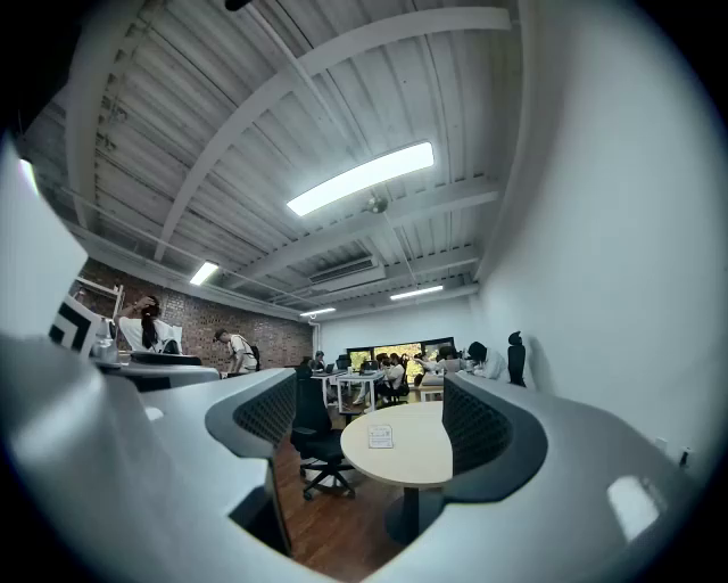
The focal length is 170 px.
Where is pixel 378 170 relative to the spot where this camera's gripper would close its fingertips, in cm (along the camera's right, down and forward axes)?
(7.8, -84.7, 90.3)

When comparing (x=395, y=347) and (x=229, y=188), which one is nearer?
(x=229, y=188)

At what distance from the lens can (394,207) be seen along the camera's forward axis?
74.98 inches

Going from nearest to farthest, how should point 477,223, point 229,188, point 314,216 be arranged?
point 229,188 → point 314,216 → point 477,223

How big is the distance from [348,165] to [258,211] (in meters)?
1.273

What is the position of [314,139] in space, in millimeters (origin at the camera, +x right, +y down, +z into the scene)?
(-464, -1315, 1189)

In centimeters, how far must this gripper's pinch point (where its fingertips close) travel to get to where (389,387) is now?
330.1

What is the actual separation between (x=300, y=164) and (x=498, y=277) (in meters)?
3.134

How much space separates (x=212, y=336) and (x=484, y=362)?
5.002 metres

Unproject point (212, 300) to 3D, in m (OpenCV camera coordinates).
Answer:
(-3.443, 0.229, 3.050)

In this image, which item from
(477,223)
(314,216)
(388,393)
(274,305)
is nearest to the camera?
(314,216)

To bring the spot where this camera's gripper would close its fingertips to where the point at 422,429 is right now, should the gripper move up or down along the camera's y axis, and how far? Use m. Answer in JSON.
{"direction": "down", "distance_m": 0.734}

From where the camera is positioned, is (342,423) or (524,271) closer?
(524,271)

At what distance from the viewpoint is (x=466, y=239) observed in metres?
2.800

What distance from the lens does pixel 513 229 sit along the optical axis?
159.7 centimetres

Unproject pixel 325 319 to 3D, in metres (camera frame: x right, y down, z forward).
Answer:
(-1.352, 0.965, 5.453)

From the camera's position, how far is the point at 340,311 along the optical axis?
17.224ft

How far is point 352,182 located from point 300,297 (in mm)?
3511

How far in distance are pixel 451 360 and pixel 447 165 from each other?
2.546 metres

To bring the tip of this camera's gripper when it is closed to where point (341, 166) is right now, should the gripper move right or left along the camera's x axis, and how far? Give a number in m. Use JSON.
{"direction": "left", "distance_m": 0.249}

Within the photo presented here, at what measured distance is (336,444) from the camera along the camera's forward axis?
1122 mm

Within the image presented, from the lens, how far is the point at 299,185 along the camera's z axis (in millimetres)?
1628

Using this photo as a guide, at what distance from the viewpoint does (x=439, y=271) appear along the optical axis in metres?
4.017

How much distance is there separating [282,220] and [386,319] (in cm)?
387.8

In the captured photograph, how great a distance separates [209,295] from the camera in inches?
119.02

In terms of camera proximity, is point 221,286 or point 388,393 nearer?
point 388,393

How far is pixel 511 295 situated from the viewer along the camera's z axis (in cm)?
205.2
